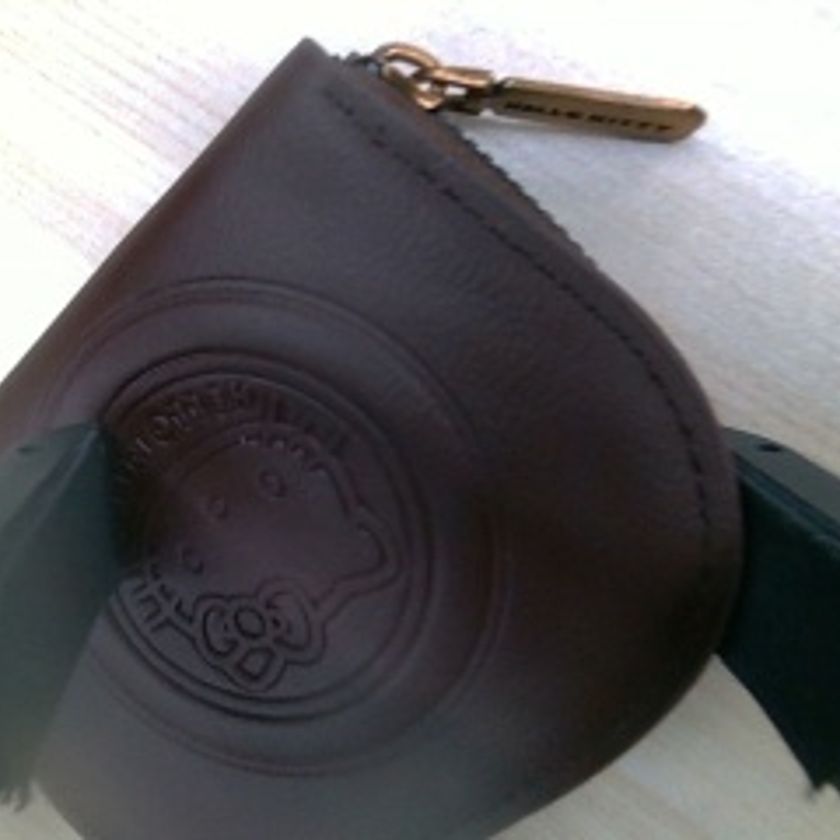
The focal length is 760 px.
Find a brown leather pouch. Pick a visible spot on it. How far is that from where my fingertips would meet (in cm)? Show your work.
Where the fingertips would meet: at (377, 463), depth ≈ 11.2 cm
Brown leather pouch: at (414, 621), depth ≈ 9.1 cm
Ahead = object depth - fingertip depth = 9.1 - 11.2 = -2.1 cm
Right of the fingertips ≈ 0.3 cm
Down from the fingertips ≈ 1.8 cm
Total distance = √(ahead² + right² + down²) = √((-2.1)² + 0.3² + 1.8²) = 2.8 cm
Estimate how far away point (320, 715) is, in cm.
9.7
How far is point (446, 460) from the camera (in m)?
0.085
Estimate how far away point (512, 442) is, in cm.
8.2
